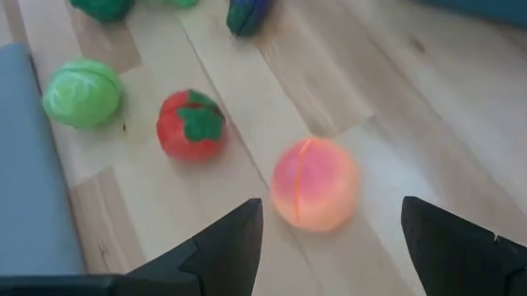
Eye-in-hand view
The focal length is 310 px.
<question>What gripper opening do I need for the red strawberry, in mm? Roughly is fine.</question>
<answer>The red strawberry: about 40 millimetres.</answer>
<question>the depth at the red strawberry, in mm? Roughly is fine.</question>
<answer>It's 190 millimetres away.</answer>
